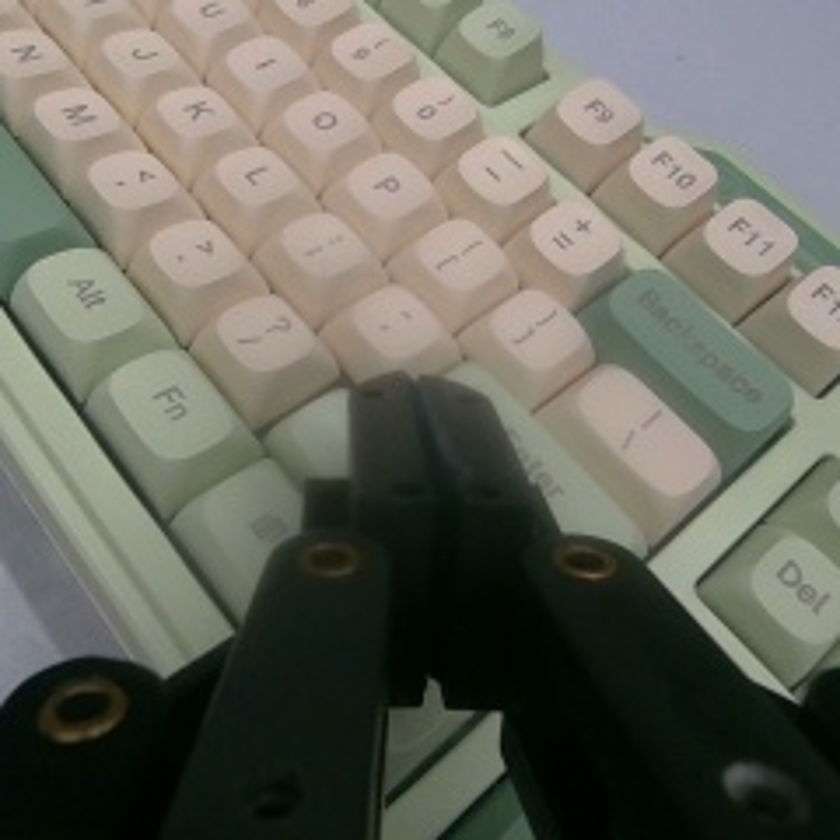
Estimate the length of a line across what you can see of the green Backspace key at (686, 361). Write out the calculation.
Real size ≈ 3.6 cm
Opposite edges: (613, 288), (769, 444)
Size in pixels = √((769 - 613)² + (444 - 288)²) = 221 px
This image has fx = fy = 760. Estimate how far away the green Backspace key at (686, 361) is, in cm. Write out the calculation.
Distance from the camera = focal length · real size / size in pixels = 760 · 3.6 / 221 = 12.4 cm
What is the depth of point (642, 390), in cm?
12.2
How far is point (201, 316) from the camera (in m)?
0.119
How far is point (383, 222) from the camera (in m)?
0.134
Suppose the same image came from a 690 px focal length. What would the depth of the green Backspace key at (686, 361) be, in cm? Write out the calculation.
Distance from the camera = focal length · real size / size in pixels = 690 · 3.6 / 221 = 11.2 cm
